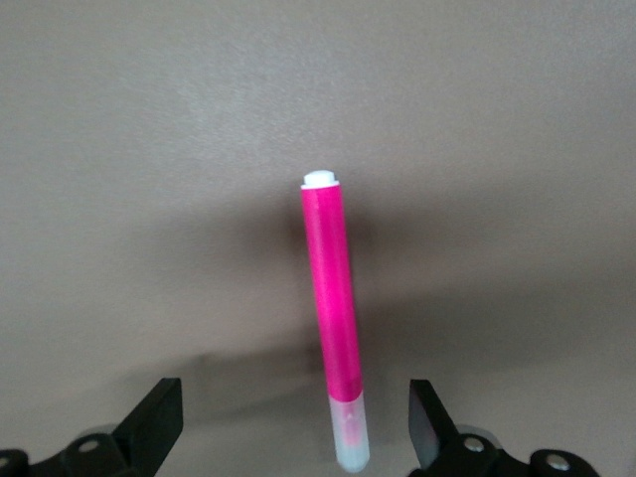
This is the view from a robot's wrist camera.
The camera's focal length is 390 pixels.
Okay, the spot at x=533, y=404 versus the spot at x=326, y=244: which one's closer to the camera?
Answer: the spot at x=326, y=244
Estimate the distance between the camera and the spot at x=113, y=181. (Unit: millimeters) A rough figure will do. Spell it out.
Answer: one hundred fifty-two millimetres
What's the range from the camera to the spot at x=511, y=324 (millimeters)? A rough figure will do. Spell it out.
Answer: one hundred seventy-one millimetres
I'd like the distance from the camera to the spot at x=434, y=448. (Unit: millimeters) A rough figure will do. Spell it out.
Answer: one hundred fifteen millimetres
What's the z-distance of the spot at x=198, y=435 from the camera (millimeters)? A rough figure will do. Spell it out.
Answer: one hundred seventy-six millimetres
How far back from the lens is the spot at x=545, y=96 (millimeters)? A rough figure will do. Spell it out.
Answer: one hundred fifty-two millimetres
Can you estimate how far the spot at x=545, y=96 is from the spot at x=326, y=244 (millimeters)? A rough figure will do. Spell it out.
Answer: one hundred six millimetres
